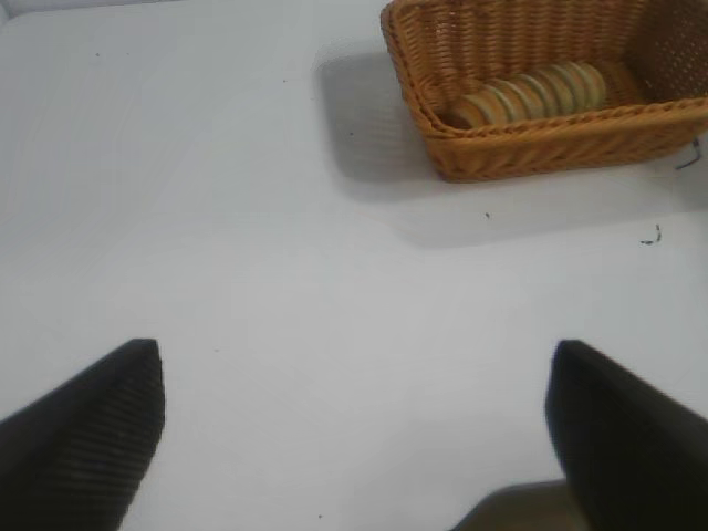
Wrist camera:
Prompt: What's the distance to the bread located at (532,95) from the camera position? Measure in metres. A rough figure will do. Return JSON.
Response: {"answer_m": 0.44}

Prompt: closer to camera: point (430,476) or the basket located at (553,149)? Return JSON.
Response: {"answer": "point (430,476)"}

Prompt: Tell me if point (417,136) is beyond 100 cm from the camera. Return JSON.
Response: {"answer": false}

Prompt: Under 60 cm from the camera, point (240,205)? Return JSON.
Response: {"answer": true}

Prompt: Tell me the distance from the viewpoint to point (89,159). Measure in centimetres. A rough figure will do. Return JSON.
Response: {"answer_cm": 47}

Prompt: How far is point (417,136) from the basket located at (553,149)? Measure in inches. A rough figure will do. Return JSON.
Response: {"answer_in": 5}

